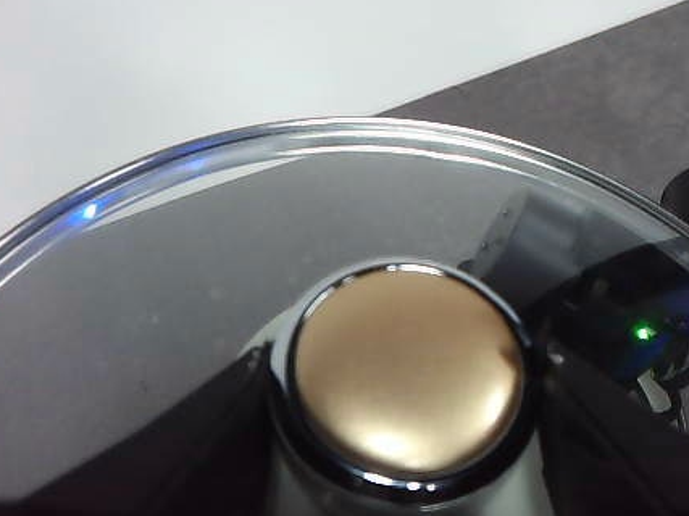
**I want to know how far the lid at (x=362, y=245) is from the camera. I need it in inches. A rough figure will do. Format: JSON**
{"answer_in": 8}

**Can you tell how far the point at (x=559, y=87) is from the camera in inches? A rough figure will do. Format: JSON**
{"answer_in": 39}

**how far away is the point at (x=5, y=397) from the camera in this shot
I need it in inches. A rough figure will do. Format: JSON**
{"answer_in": 7}

**Estimate how far the point at (x=44, y=63) lies from the lid at (x=362, y=245) in the physical scene. I need it in inches. A rough figure will do. Format: JSON**
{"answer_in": 27}

